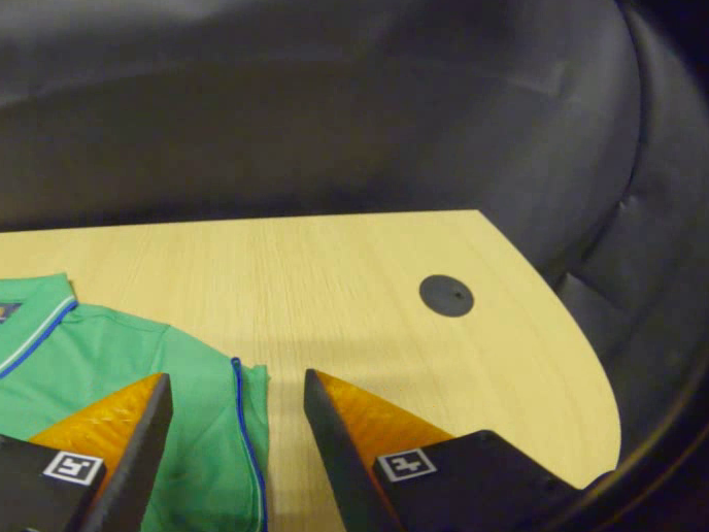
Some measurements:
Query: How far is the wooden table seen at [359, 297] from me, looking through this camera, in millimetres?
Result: 293 mm
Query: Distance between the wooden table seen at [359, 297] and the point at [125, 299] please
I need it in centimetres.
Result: 20.7 cm
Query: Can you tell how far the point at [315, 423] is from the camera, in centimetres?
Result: 12.7 cm
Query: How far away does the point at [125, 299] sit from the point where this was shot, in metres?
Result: 0.235 m
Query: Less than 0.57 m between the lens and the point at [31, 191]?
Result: yes
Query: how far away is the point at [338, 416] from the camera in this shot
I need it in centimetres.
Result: 11.1 cm
